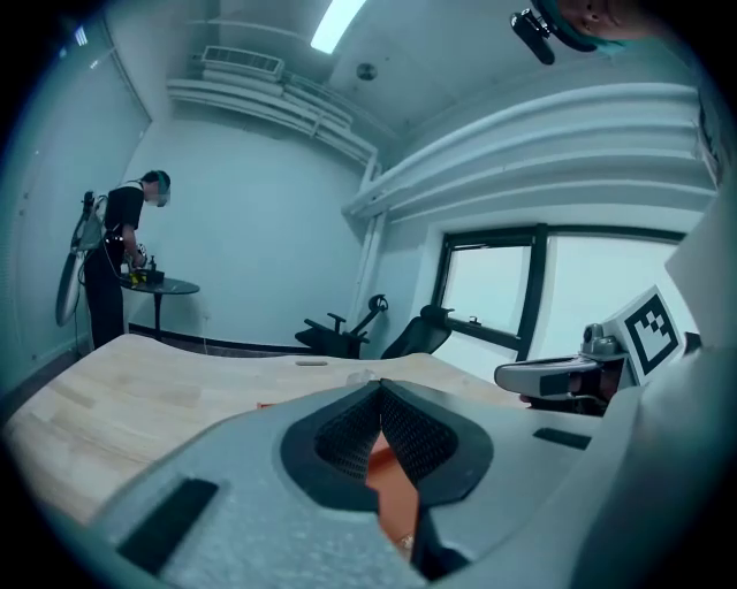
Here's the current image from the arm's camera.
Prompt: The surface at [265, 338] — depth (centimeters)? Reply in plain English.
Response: The camera is 186 centimetres from the surface at [265, 338].

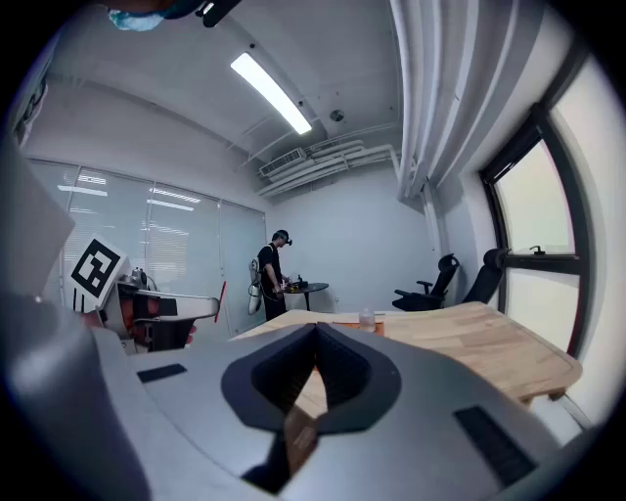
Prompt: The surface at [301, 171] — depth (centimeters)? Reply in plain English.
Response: The camera is 246 centimetres from the surface at [301, 171].

